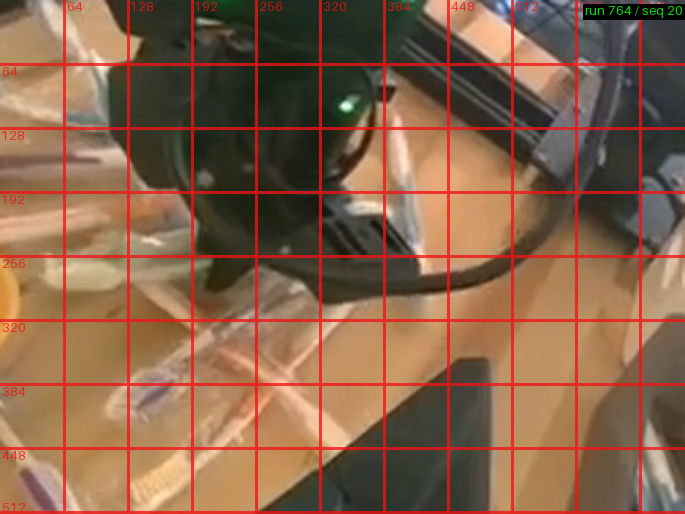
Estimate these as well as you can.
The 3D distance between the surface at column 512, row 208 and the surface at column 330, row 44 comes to 0.316m.
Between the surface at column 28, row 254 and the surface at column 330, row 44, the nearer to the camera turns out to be the surface at column 330, row 44.
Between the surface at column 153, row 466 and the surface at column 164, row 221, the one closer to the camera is the surface at column 153, row 466.
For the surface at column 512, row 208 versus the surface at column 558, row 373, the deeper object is the surface at column 512, row 208.
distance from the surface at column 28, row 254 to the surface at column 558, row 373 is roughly 0.301m
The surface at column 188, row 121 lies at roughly 0.364m from the camera.
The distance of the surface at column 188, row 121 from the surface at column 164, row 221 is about 0.148m.
